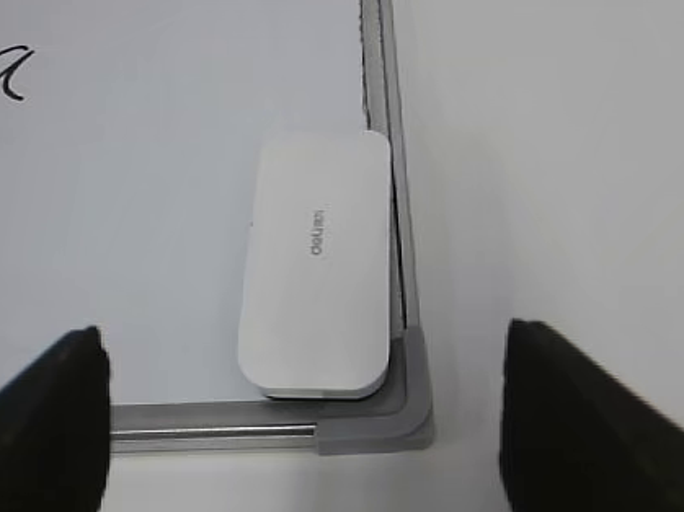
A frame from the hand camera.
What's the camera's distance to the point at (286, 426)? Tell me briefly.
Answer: The camera depth at the point at (286, 426) is 324 millimetres.
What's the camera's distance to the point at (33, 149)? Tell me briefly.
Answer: The camera depth at the point at (33, 149) is 415 millimetres.
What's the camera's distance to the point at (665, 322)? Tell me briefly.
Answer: The camera depth at the point at (665, 322) is 352 millimetres.
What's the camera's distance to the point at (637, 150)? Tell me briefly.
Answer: The camera depth at the point at (637, 150) is 397 millimetres.
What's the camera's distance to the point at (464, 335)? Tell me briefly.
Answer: The camera depth at the point at (464, 335) is 353 millimetres.
